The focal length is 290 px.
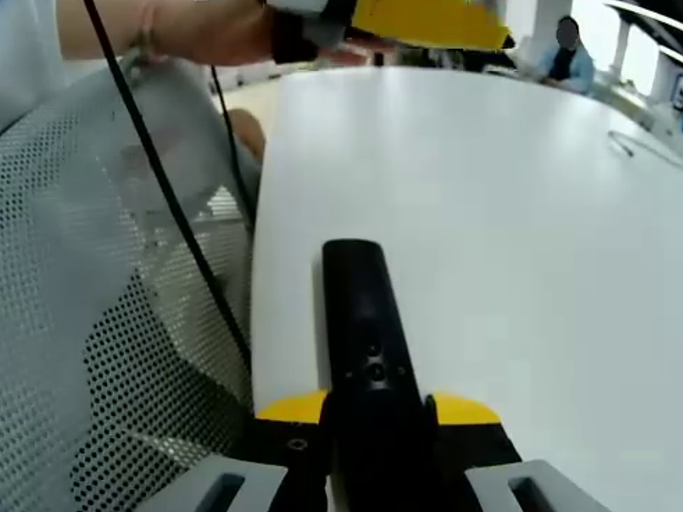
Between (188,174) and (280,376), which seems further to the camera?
(188,174)

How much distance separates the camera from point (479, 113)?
0.380m

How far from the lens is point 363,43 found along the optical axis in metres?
0.161

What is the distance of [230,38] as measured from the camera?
0.140m

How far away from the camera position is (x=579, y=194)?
0.750 ft

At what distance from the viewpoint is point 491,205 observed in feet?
0.709

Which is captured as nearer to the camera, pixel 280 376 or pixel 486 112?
pixel 280 376

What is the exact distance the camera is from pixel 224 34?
137 millimetres

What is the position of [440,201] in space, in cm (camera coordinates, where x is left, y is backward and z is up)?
(-7.8, -22.1, 4.4)

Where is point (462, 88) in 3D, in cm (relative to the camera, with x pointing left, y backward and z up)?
(-23.8, -49.4, 34.6)

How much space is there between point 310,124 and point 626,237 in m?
0.380

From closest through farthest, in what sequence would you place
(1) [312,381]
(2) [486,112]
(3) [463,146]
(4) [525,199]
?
(1) [312,381] → (4) [525,199] → (3) [463,146] → (2) [486,112]

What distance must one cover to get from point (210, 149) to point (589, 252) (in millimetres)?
314

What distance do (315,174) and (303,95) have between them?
28.5cm

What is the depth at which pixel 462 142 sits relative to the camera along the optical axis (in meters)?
0.299

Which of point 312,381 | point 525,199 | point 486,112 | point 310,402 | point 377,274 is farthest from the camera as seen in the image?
point 486,112

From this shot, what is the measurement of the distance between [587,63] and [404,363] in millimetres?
2537

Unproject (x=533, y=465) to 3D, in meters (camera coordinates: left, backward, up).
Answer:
(-0.047, -0.049, -0.055)

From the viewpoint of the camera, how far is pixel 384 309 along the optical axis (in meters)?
0.136

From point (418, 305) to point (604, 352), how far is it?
0.125m

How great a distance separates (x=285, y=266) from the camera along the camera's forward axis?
0.596 ft

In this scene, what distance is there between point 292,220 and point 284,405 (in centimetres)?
14.3

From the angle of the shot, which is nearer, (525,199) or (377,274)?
(377,274)
